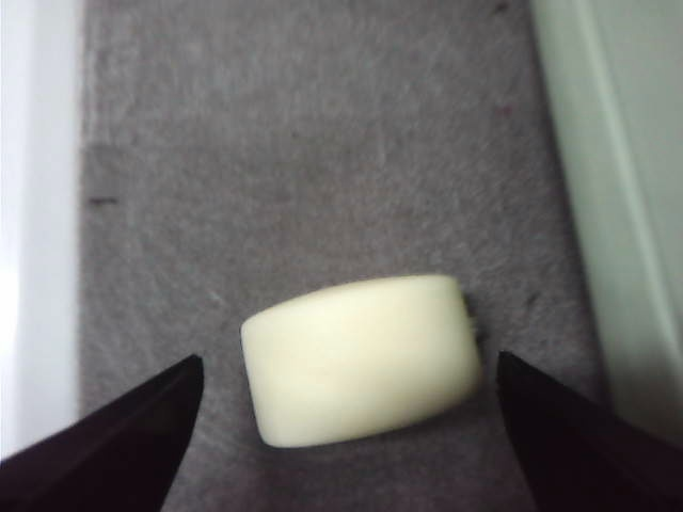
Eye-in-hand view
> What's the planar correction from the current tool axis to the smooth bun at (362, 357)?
Right: 0.002 metres, up: 0.008 metres
